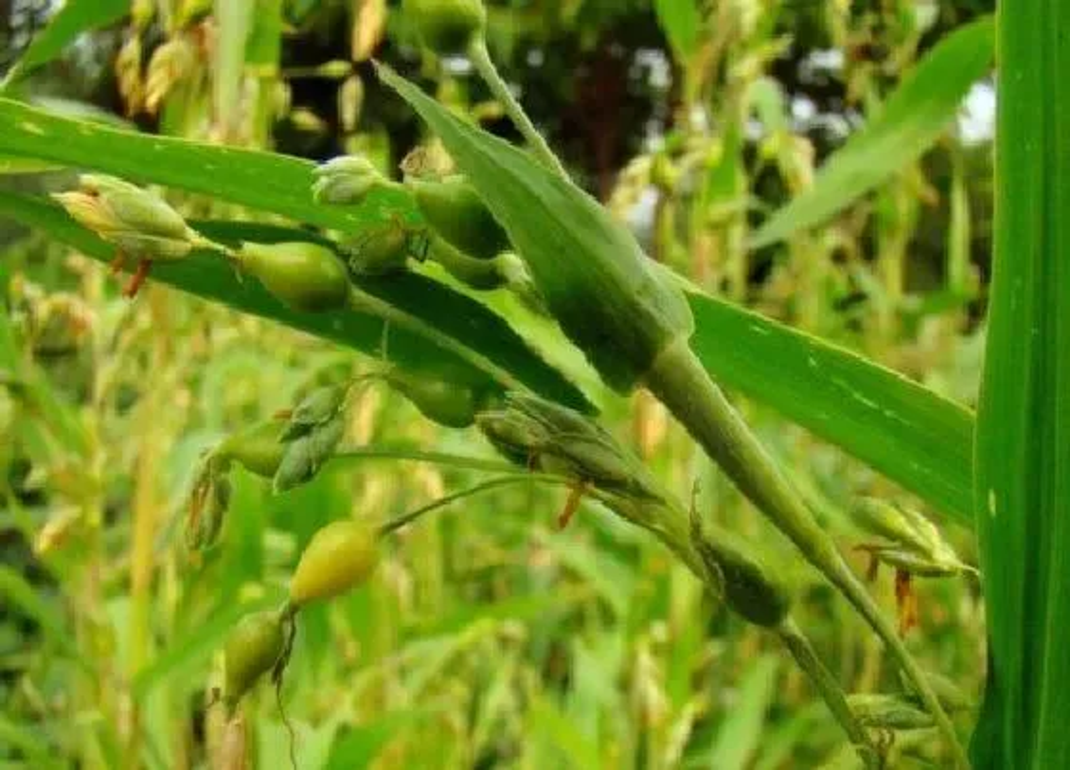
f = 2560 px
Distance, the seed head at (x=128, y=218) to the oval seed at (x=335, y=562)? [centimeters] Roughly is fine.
About 3 centimetres.
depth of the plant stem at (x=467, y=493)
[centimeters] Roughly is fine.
About 21 centimetres.
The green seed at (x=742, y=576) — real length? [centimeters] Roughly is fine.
About 1 centimetre.
